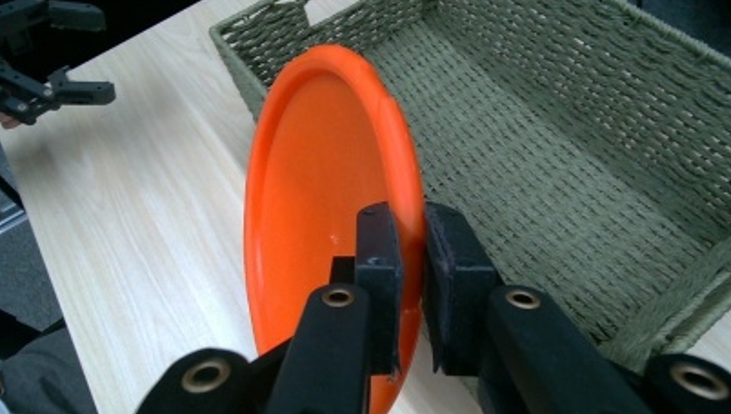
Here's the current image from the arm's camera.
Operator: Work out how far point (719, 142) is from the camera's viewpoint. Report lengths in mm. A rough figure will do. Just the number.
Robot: 295
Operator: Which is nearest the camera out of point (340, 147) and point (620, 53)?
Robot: point (340, 147)
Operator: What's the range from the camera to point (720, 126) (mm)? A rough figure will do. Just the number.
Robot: 288
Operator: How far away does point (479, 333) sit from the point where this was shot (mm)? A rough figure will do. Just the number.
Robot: 77
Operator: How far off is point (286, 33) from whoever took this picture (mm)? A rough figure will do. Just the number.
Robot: 372
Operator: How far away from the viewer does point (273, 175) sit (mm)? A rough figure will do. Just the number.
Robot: 237
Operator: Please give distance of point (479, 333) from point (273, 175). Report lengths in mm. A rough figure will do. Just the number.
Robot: 183
